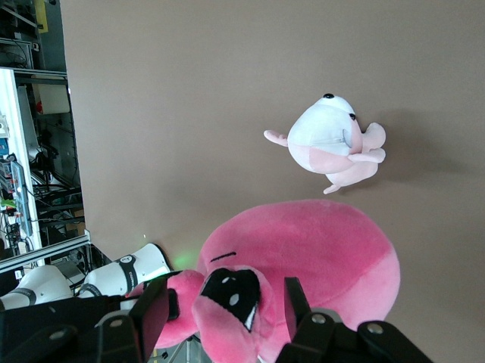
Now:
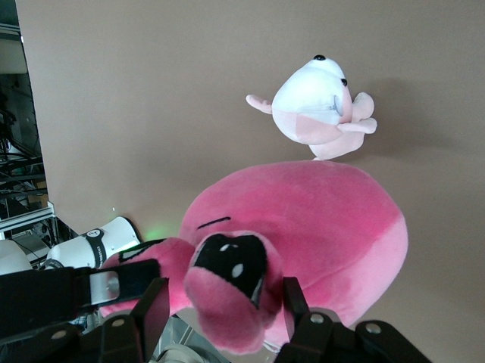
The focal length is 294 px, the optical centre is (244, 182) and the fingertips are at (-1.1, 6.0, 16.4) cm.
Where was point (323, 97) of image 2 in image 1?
[333, 132]
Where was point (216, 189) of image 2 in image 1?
[226, 227]
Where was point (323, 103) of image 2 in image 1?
[333, 136]
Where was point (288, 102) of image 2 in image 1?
[301, 137]
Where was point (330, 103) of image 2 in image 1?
[339, 137]
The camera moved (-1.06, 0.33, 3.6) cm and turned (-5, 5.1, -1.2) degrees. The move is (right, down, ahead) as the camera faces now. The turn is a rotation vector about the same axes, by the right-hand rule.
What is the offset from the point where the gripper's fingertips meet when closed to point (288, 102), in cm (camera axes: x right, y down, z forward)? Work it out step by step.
Match in image 1: (301, 137)
Lens distortion: small
With the camera's turn undone = (301, 137) rotated by (5, -5.1, 1.2) degrees = (276, 112)
Disparity in x = 276 − 288 = -12 px
Pixels from centre = 276 − 244 = 32 px
Depth = (focal length × move right − pixels from centre × move ahead) ÷ disparity = (294 × (-1.06) − 32 × 3.6) ÷ (-12) = (-311.64 − 115.2) ÷ (-12) = -426.84 ÷ (-12) = 35.6 cm
Right of the camera = (x − centre x) × depth ÷ focal length = (288 − 244) × 35.6 ÷ 294 = 5.3 cm
Down from the camera = (y − centre y) × depth ÷ focal length = (102 − 182) × 35.6 ÷ 294 = -9.7 cm
From the fingertips = (right, down, depth) − fingertips = (5.3, -9.7, 35.6) − (-1.1, 6.0, 16.4) = (6.4, -15.7, 19.2) cm
Between the fingers? no
